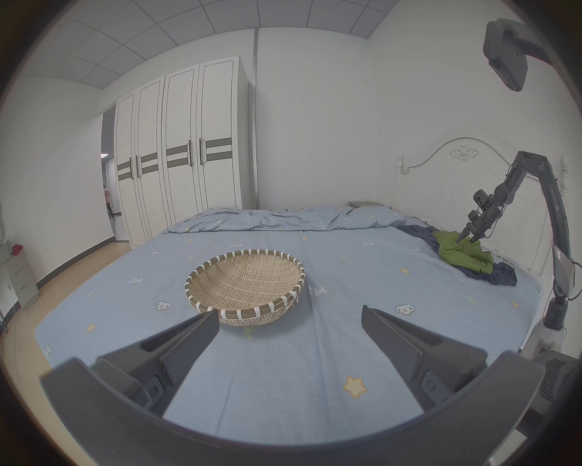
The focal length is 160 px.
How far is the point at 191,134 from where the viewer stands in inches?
44.42

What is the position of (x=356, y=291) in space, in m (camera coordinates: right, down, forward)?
(0.177, 0.155, 0.391)

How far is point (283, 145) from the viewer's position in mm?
1690

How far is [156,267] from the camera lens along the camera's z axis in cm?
48.7

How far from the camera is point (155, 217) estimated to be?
1350 mm

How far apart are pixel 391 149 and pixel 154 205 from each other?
2.60 meters

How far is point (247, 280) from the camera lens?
0.44 m

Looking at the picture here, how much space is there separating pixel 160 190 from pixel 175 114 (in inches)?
29.75

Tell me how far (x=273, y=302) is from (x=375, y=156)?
2186 millimetres

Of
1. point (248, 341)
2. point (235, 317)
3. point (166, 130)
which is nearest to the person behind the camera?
point (235, 317)

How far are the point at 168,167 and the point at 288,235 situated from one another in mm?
1370

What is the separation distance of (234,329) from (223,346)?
1.78 inches

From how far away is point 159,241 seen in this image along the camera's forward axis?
75.6cm

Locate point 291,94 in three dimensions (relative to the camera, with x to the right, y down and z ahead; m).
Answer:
(0.005, -1.637, 1.485)

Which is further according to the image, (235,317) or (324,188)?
(324,188)

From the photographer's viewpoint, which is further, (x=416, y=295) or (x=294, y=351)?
(x=416, y=295)

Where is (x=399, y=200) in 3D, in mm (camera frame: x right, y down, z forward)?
(1087, -330, 1369)

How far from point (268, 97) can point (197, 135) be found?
0.98 meters

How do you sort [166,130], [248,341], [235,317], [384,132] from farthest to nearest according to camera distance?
[384,132]
[166,130]
[248,341]
[235,317]

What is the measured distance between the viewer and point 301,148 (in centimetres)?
171.3

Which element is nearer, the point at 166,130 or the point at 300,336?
the point at 300,336

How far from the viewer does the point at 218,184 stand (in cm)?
130.6

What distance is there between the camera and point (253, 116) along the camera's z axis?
1.53 m
